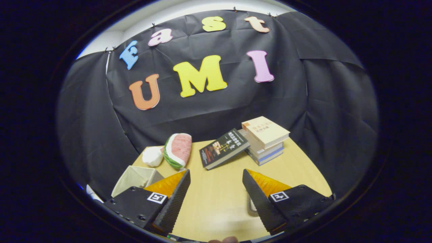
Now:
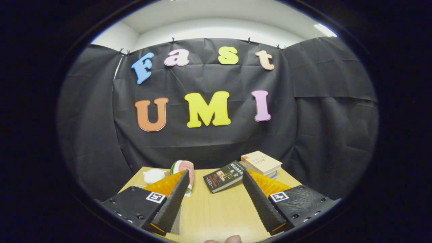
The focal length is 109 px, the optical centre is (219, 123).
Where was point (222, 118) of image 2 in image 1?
[217, 82]
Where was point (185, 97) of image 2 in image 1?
[174, 68]
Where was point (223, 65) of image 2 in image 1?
[210, 32]
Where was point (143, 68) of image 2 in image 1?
[130, 55]
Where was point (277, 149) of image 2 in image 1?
[287, 114]
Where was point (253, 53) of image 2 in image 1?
[242, 19]
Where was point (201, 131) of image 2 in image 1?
[197, 99]
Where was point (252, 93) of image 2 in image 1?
[248, 53]
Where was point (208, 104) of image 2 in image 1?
[198, 70]
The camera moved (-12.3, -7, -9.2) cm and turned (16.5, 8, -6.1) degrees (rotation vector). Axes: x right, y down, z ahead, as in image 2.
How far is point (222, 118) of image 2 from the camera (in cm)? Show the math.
In image 1: (217, 82)
Lens distortion: too large to triangulate
Estimated depth ≈ 87.0 cm
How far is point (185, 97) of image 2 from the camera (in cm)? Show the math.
In image 1: (174, 68)
Lens distortion: too large to triangulate
Estimated depth ≈ 81.9 cm
